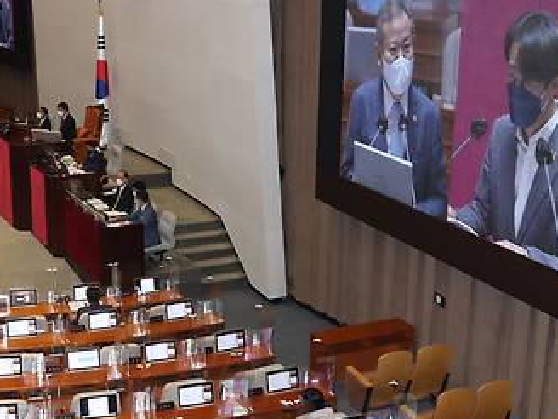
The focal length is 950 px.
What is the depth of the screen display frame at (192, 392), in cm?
920.3
